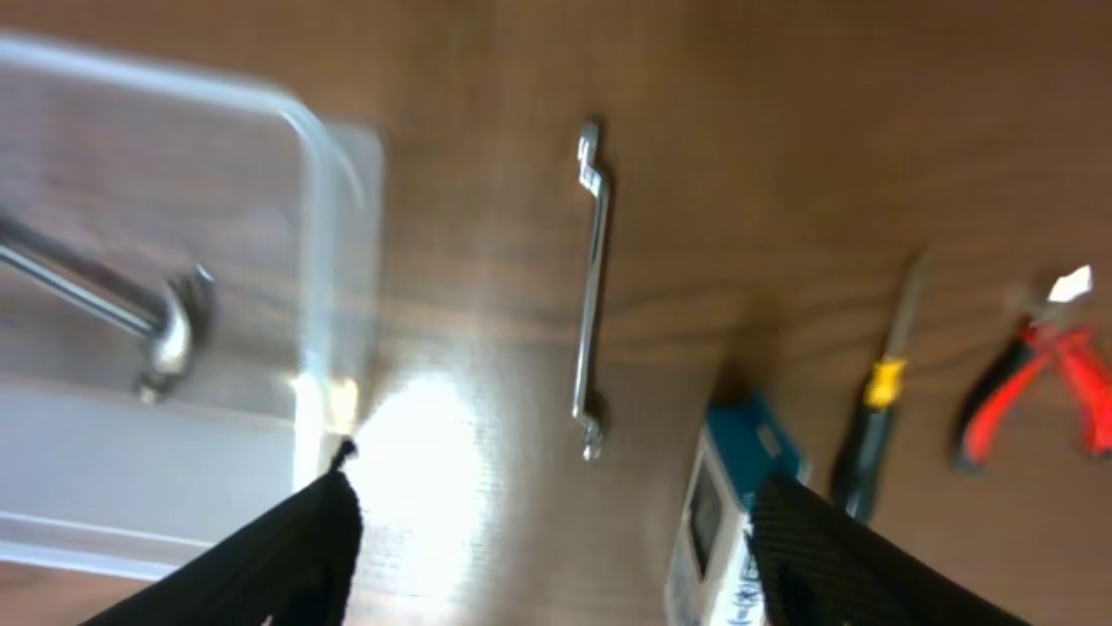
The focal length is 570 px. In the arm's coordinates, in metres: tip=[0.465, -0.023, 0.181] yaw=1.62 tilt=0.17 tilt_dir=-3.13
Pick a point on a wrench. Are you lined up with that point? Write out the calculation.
Wrench: pixel (593, 179)
Where the gripper would land: (550, 283)
Error right in the image ~ 0.020 m
Error up in the image ~ 0.050 m
Image right, in the arm's axes = (cos(yaw), sin(yaw)) = (cos(1.62), sin(1.62)) = (-0.049, 0.999)
Image up, in the arm's axes = (-sin(yaw), cos(yaw)) = (-0.999, -0.049)
Move = error right * image right + error up * image up = 0.020 * (-0.049, 0.999) + 0.050 * (-0.999, -0.049) = (-0.051, 0.018) m
Goal = tip + move = (0.465, -0.023) + (-0.051, 0.018) = (0.414, -0.005) m
Distance to move = sqrt((-0.051)**2 + 0.018**2) = 0.054 m
Lined up (within 0.02 m)? 0.054 >= 0.02, so no
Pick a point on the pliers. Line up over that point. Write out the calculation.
Pliers: pixel (1045, 345)
Where the gripper would land: (550, 283)
Error right in the image ~ 0.245 m
Error up in the image ~ -0.028 m
Image right, in the arm's axes = (cos(yaw), sin(yaw)) = (cos(1.62), sin(1.62)) = (-0.049, 0.999)
Image up, in the arm's axes = (-sin(yaw), cos(yaw)) = (-0.999, -0.049)
Move = error right * image right + error up * image up = 0.245 * (-0.049, 0.999) + (-0.028) * (-0.999, -0.049) = (0.016, 0.246) m
Goal = tip + move = (0.465, -0.023) + (0.016, 0.246) = (0.481, 0.223) m
Distance to move = sqrt(0.016**2 + 0.246**2) = 0.247 m
Lined up to begin with (within 0.02 m)? 0.247 >= 0.02, so no
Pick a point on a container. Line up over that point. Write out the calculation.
Container: pixel (176, 171)
Where the gripper would land: (550, 283)
Error right in the image ~ -0.180 m
Error up in the image ~ 0.054 m
Image right, in the arm's axes = (cos(yaw), sin(yaw)) = (cos(1.62), sin(1.62)) = (-0.049, 0.999)
Image up, in the arm's axes = (-sin(yaw), cos(yaw)) = (-0.999, -0.049)
Move = error right * image right + error up * image up = -0.180 * (-0.049, 0.999) + 0.054 * (-0.999, -0.049) = (-0.045, -0.182) m
Goal = tip + move = (0.465, -0.023) + (-0.045, -0.182) = (0.420, -0.205) m
Distance to move = sqrt((-0.045)**2 + (-0.182)**2) = 0.187 m
Lined up to begin with (within 0.02 m)? 0.187 >= 0.02, so no
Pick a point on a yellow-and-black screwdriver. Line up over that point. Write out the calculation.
Yellow-and-black screwdriver: pixel (859, 463)
Where the gripper would land: (550, 283)
Error right in the image ~ 0.161 m
Error up in the image ~ -0.092 m
Image right, in the arm's axes = (cos(yaw), sin(yaw)) = (cos(1.62), sin(1.62)) = (-0.049, 0.999)
Image up, in the arm's axes = (-sin(yaw), cos(yaw)) = (-0.999, -0.049)
Move = error right * image right + error up * image up = 0.161 * (-0.049, 0.999) + (-0.092) * (-0.999, -0.049) = (0.084, 0.165) m
Goal = tip + move = (0.465, -0.023) + (0.084, 0.165) = (0.549, 0.142) m
Distance to move = sqrt(0.084**2 + 0.165**2) = 0.185 m
Lined up to begin with (within 0.02 m)? 0.185 >= 0.02, so no
